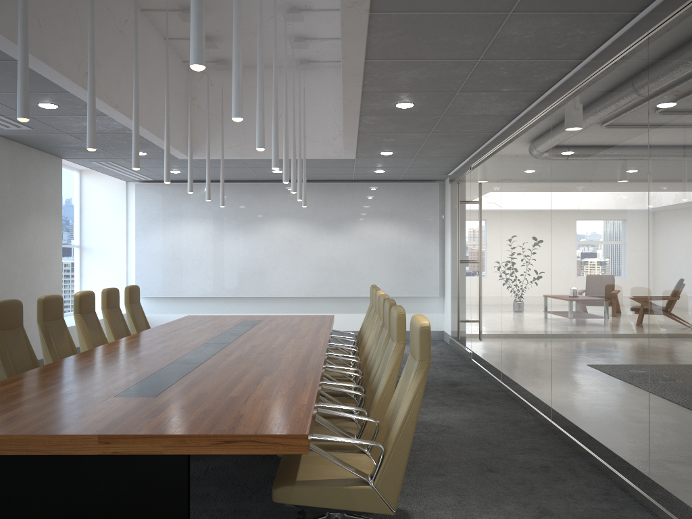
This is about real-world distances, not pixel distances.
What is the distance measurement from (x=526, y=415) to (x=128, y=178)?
961 cm

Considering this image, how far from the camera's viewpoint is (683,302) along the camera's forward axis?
3785mm

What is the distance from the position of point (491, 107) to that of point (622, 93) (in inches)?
90.6

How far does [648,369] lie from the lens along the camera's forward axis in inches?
166

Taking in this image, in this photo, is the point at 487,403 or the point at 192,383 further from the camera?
the point at 487,403

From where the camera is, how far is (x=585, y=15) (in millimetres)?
4271

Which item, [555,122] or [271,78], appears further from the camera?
[271,78]

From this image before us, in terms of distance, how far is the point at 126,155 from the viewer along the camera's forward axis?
9961mm

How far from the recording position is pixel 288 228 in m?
13.0

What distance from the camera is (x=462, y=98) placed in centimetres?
646

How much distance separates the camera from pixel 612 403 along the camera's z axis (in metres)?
4.79

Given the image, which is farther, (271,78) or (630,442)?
(271,78)

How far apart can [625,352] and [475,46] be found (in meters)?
2.69

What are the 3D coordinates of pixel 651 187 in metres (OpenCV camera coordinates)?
(2.13, -0.50, 4.18)

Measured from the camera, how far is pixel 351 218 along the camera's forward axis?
1302 centimetres

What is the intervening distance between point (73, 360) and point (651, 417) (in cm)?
460

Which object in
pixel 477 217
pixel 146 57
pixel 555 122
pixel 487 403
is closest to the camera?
pixel 555 122

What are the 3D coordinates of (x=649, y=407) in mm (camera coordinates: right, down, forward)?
(2131, 1041, 4205)

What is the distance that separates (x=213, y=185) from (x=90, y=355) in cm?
799

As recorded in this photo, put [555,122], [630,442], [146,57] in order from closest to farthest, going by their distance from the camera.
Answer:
[630,442]
[555,122]
[146,57]

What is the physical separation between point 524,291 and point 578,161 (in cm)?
209

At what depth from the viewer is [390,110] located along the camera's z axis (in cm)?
698

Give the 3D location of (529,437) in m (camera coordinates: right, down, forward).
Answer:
(1.82, 1.76, 5.94)
